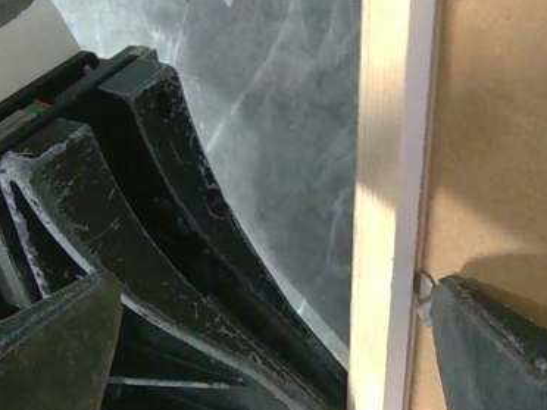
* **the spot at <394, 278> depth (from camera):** 15.5cm
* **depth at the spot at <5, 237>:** 15.2cm
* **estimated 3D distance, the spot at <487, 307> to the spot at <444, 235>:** 3.7cm
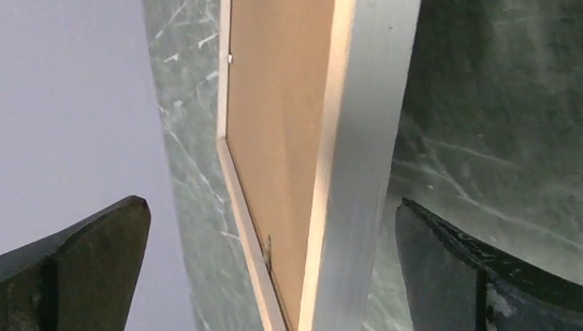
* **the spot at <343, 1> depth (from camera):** 12.5cm
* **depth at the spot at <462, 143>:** 27.1cm
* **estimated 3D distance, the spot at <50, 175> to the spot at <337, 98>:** 55.5cm
